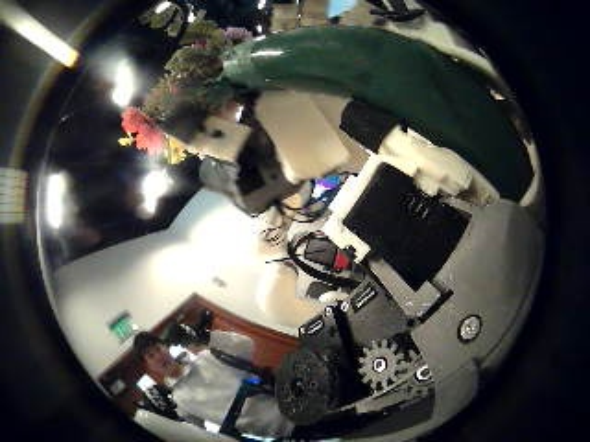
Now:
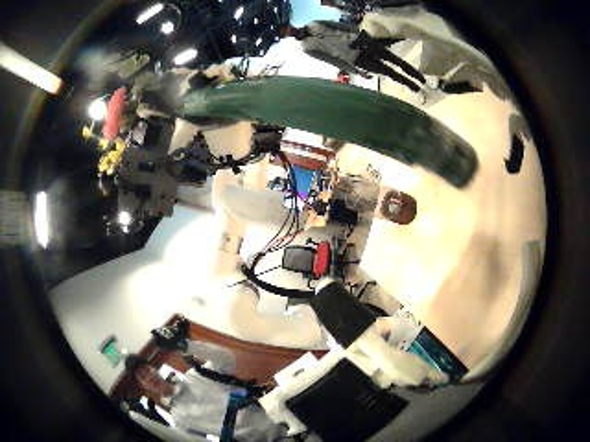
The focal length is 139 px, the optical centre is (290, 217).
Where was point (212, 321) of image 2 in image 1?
[232, 303]
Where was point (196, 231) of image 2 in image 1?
[224, 215]
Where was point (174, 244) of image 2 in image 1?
[202, 226]
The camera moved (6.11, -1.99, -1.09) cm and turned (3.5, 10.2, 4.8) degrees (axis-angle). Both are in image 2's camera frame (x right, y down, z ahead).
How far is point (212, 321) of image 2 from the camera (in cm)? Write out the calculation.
Match in image 1: (232, 303)
Lens distortion: too large to triangulate
Depth ~ 125.8 cm
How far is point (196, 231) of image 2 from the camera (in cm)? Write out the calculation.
Match in image 1: (224, 215)
Lens distortion: too large to triangulate
Depth ~ 221.8 cm
